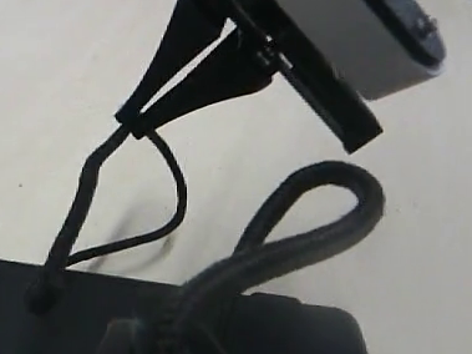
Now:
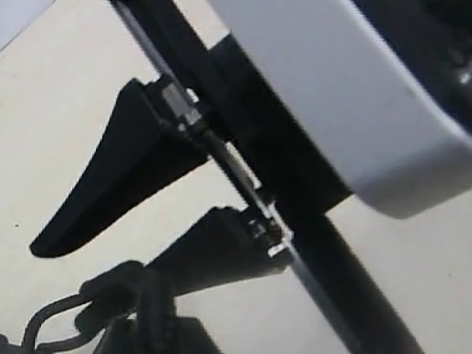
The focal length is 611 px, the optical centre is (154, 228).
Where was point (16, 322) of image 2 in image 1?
out of view
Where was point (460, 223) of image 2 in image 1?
[385, 172]
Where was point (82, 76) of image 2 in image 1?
[0, 51]
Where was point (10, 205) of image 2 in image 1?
out of view
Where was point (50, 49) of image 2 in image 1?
out of view
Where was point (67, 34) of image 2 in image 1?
out of view
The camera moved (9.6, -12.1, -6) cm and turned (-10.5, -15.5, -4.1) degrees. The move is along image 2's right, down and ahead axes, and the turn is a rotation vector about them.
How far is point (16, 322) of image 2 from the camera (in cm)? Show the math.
Same point in image 1: out of view, so can't triangulate
Depth ≈ 46.2 cm
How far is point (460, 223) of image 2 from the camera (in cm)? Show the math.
Same point in image 1: (385, 172)
Lens distortion: small
With the camera's turn undone = (385, 172) rotated by (10.5, 15.5, 4.1) degrees = (624, 63)
Parallax in x = 624 - 460 = 164 px
Pixels from centre = 624 - 154 = 470 px
Depth = (focal length × move right - pixels from centre × move ahead) / parallax = (611 × 9.6 - 470 × (-6)) / 164 = (5865.6 - (-2820)) / 164 = 8685.6 / 164 = 53.0 cm
